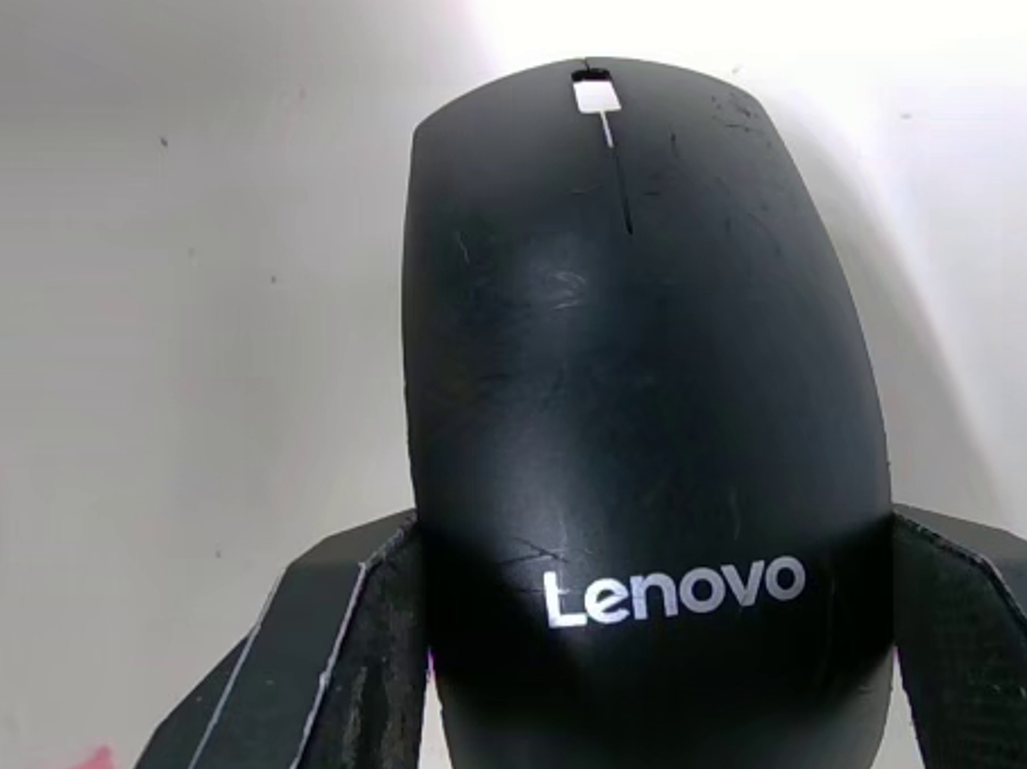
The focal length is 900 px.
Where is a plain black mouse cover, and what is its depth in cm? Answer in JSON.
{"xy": [649, 463], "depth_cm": 8.5}
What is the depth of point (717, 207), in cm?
10.0
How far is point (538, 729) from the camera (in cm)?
8.4
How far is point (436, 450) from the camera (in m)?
0.094
